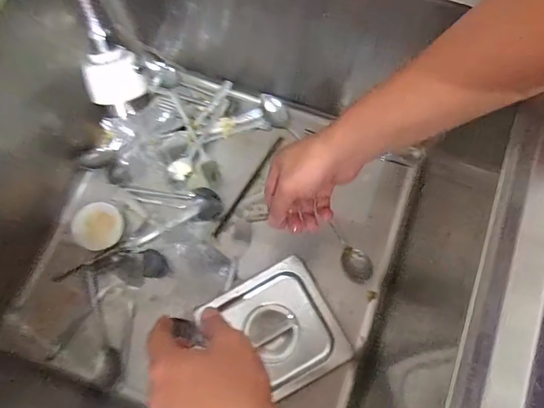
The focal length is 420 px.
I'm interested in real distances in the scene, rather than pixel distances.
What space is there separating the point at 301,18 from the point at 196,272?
374mm

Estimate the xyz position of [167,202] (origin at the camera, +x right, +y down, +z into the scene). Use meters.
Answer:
(-0.162, -0.003, 0.657)

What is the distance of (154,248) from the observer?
24.87 inches

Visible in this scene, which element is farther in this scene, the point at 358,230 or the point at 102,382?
the point at 358,230

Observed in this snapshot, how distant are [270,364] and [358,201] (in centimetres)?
27.3

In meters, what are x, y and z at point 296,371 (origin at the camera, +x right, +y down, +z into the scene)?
(0.033, 0.220, 0.556)

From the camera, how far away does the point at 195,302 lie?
24.04 inches

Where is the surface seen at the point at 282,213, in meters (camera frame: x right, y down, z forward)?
(0.011, 0.010, 0.472)

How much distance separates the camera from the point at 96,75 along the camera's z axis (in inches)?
13.87

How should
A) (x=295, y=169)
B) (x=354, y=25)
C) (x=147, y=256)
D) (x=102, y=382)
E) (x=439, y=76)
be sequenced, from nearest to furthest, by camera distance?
(x=439, y=76) → (x=295, y=169) → (x=354, y=25) → (x=102, y=382) → (x=147, y=256)

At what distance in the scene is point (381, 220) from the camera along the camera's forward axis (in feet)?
2.142

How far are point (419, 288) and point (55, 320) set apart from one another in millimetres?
535

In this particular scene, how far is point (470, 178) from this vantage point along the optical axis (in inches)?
26.07

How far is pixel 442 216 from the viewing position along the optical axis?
2.165 ft

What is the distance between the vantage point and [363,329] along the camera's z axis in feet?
1.957

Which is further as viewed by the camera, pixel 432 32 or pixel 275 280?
pixel 275 280

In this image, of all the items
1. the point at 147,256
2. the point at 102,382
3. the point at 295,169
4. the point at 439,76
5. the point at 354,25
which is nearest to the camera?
the point at 439,76

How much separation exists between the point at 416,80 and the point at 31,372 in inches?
23.12

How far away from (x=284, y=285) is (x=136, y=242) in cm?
23.1

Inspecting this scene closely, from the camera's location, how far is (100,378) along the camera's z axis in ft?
1.868

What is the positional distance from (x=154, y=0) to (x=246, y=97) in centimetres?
19.5

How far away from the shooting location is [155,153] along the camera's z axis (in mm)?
677

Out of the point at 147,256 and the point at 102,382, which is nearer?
the point at 102,382
